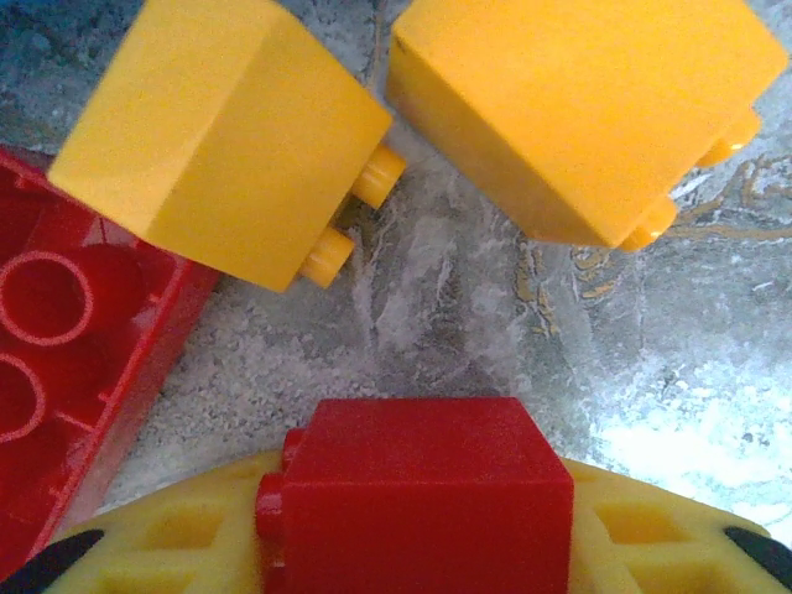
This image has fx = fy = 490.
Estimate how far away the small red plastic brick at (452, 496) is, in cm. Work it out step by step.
Actual span ≈ 4.2 cm
Edge pixels: (259, 496), (572, 496)
Span in pixels = 572 - 259 = 313 px
Distance from the camera = focal length × actual span / span in pixels = 490 × 4.2 / 313 = 6.6 cm
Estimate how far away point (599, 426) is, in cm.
9.8
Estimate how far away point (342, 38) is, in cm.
8.4
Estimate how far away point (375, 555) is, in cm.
6.2
